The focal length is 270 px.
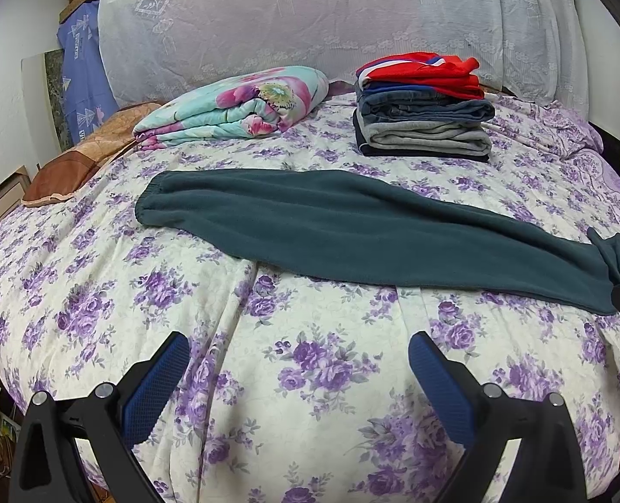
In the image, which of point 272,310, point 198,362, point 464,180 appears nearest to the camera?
point 198,362

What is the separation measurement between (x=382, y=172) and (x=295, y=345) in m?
0.287

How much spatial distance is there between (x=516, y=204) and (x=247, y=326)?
0.373 meters

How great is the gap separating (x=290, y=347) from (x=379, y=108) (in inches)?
15.95

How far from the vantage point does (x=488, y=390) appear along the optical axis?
62 millimetres

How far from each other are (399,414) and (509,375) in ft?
0.269

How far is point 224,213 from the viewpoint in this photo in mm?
250

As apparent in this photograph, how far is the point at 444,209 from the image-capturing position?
0.806 feet

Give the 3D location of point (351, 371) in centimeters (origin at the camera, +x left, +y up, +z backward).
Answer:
(-2.6, -7.5, -15.3)

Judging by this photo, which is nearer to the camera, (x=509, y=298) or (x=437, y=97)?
(x=509, y=298)

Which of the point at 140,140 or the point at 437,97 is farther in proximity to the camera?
the point at 140,140

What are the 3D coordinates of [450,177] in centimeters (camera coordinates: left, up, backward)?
(-21.1, 11.2, -34.8)

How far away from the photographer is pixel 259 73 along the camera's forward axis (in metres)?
0.637

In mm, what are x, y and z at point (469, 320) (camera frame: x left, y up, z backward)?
(-117, -49, -166)

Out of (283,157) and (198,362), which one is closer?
(198,362)

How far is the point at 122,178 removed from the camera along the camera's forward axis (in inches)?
16.30

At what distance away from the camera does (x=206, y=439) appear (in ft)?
0.398

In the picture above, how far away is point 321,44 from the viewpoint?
2.185 feet

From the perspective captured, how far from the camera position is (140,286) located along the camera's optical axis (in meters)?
0.194

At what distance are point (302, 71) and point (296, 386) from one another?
78.0cm

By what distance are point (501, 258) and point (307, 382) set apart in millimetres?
197

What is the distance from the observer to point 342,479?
0.100 m

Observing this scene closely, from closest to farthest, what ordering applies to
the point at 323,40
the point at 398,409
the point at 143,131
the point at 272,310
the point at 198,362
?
the point at 398,409 < the point at 198,362 < the point at 272,310 < the point at 143,131 < the point at 323,40
